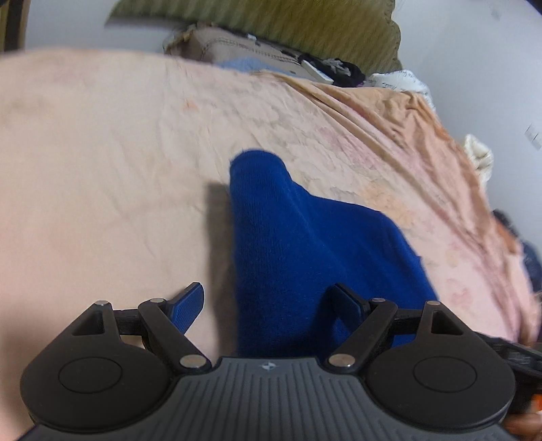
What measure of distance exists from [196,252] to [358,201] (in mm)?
216

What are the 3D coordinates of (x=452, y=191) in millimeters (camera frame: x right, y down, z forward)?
(445, -85, 496)

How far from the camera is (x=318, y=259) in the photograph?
0.147 metres

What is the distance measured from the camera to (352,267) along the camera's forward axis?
18.2cm

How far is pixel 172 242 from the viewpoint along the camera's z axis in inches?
6.68

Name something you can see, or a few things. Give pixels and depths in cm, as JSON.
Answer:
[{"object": "pink floral bedsheet", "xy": [101, 169], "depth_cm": 17.6}, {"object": "olive padded headboard", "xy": [271, 24], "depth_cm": 98.4}, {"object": "small blue knitted garment", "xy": [305, 251], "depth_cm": 14.6}, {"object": "orange blanket", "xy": [423, 129], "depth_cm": 55.8}]

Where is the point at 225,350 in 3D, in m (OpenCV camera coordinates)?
(-0.026, 0.074, 0.136)

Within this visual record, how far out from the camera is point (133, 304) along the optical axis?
128mm

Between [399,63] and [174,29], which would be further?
[399,63]

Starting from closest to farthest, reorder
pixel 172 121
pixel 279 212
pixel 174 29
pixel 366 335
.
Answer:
1. pixel 366 335
2. pixel 279 212
3. pixel 172 121
4. pixel 174 29

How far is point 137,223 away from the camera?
16.5 cm

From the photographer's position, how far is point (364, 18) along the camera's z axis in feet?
3.506

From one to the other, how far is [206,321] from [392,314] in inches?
4.25

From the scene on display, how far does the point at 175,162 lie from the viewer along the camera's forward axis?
218 mm

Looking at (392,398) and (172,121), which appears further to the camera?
(172,121)

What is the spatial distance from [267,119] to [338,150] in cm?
12.4

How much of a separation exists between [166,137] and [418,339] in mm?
261

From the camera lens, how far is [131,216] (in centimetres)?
16.5
